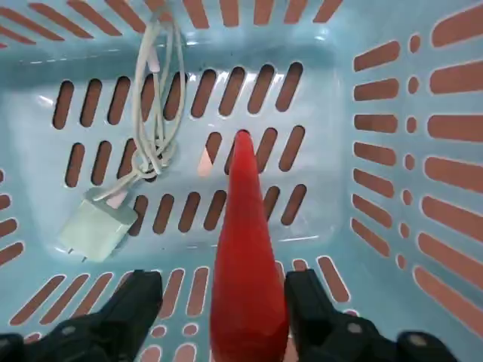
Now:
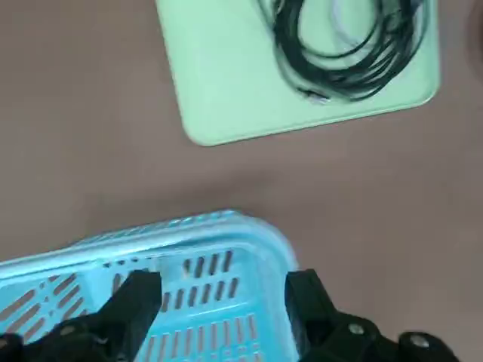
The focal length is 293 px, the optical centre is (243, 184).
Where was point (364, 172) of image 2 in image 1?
out of view
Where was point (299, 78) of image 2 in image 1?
out of view
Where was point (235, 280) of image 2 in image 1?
[300, 189]
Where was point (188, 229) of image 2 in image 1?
out of view
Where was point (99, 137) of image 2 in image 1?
out of view
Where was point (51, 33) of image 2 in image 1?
out of view
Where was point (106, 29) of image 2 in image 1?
out of view
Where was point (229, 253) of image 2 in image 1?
[299, 131]
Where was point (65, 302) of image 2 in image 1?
out of view
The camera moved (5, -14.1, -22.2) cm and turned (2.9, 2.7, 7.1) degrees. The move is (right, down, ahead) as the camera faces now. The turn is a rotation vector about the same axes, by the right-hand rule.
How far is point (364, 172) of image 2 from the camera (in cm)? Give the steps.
In image 1: out of view, so can't triangulate
Estimated depth ≈ 45.1 cm
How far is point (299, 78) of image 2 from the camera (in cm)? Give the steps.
In image 1: out of view, so can't triangulate
Estimated depth ≈ 41.8 cm
